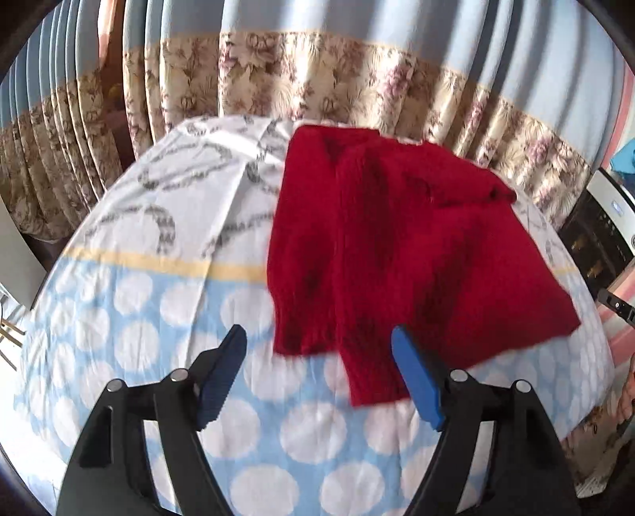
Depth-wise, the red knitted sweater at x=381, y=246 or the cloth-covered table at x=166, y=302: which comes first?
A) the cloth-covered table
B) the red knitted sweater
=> A
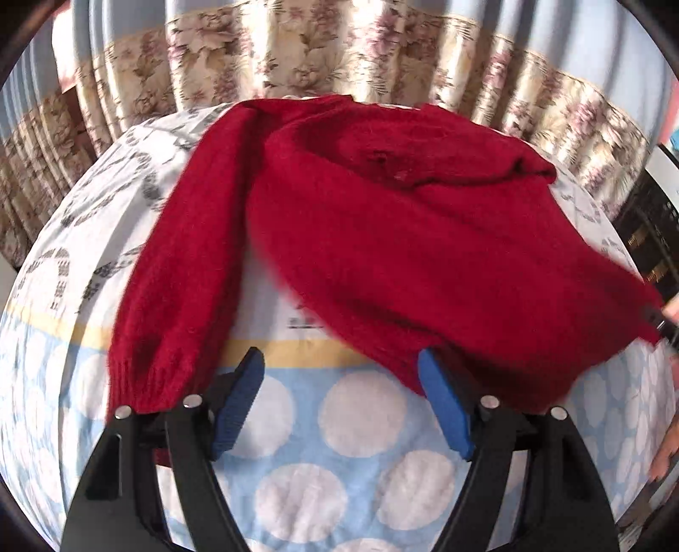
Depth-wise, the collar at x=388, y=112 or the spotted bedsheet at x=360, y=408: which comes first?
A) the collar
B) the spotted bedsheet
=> B
